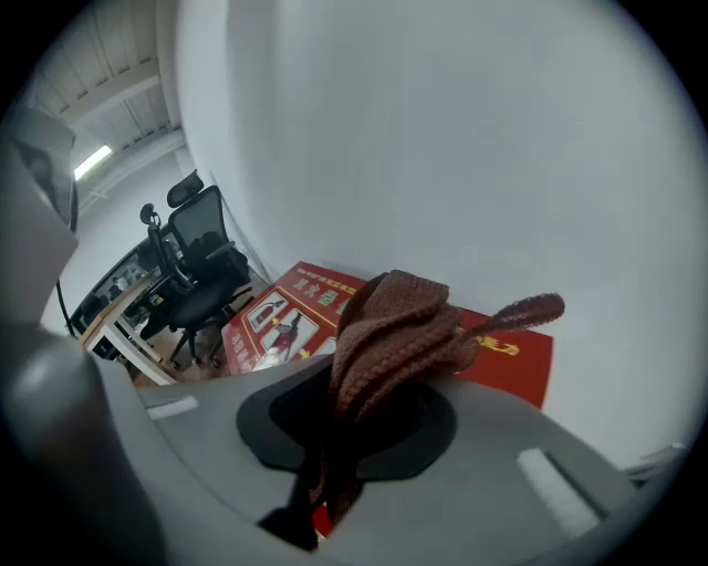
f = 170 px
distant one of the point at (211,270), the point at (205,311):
The point at (211,270)
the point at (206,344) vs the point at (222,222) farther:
The point at (206,344)
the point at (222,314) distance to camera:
83.4cm
